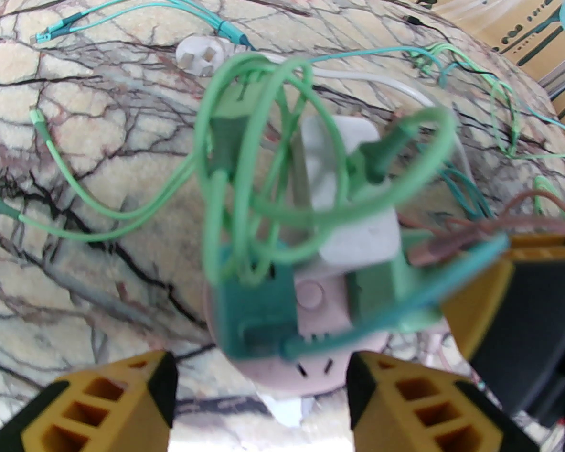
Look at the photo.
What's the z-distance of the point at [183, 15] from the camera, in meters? I'd say 0.207 m.
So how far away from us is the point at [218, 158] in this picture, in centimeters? Its depth is about 6.9 cm.
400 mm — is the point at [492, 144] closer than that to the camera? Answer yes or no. Yes
